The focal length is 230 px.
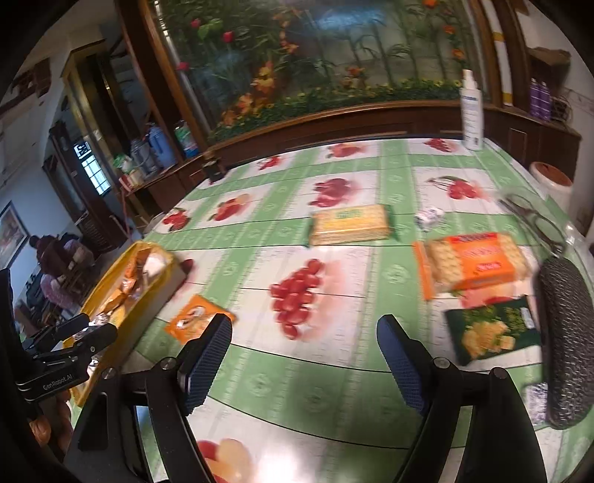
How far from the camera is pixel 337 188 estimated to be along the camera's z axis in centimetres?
35.7

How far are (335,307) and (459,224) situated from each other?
17.7cm

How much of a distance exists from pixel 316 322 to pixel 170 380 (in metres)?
0.149

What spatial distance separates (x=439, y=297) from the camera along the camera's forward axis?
6.82 inches

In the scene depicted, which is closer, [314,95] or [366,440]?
[366,440]

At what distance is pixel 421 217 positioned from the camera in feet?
0.758

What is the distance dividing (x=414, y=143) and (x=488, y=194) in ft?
0.751

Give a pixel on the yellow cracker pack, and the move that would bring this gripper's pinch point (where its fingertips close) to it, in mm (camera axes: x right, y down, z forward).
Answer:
(351,224), offset (52, -71, 119)

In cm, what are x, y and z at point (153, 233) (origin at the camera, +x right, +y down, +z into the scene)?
(-36.2, -5.5, 46.7)

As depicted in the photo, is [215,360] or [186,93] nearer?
[215,360]

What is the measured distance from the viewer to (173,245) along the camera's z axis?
401 mm

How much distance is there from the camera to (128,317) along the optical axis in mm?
226

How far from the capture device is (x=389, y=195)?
0.301m

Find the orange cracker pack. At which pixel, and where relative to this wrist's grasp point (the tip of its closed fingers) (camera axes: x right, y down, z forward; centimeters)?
[473, 263], offset (14.9, -3.0, 3.2)

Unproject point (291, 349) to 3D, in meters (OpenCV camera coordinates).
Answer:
(-0.010, 0.080, 0.183)

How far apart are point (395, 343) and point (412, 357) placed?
13mm

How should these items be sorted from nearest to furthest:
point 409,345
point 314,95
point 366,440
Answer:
point 409,345 → point 366,440 → point 314,95

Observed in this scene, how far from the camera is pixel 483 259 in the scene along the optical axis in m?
0.159

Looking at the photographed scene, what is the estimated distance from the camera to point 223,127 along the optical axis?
4.063ft

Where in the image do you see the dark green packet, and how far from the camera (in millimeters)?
[492, 334], 123 millimeters
